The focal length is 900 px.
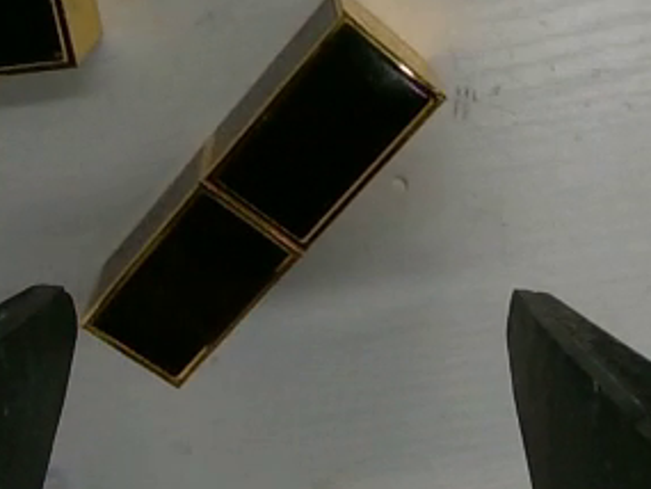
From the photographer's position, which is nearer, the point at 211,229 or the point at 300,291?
the point at 211,229

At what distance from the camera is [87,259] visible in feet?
0.594

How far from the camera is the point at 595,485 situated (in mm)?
104

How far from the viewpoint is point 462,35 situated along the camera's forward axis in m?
0.163

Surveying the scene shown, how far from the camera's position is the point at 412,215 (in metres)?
0.180

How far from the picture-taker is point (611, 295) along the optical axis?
190 mm

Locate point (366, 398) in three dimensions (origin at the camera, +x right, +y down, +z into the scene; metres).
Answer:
(0.009, 0.034, 0.199)

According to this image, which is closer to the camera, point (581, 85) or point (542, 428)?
point (542, 428)

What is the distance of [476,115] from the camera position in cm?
17.0

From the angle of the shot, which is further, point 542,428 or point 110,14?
point 110,14

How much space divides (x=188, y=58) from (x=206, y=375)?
70 millimetres

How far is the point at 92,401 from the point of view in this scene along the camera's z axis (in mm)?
197

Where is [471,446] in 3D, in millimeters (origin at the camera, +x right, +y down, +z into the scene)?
(33, 46, 207)

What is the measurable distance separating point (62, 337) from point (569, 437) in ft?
0.266

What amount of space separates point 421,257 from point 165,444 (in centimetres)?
7.2

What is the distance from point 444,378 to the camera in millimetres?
198

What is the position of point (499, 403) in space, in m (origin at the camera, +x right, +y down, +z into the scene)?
(0.039, 0.035, 0.201)

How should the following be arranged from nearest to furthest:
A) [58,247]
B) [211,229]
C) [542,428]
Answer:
[542,428], [211,229], [58,247]

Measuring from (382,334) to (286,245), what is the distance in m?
0.044

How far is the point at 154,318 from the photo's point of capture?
0.162 meters

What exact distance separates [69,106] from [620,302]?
0.119 meters

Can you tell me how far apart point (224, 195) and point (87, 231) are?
40mm

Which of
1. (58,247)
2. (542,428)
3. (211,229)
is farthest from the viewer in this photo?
(58,247)
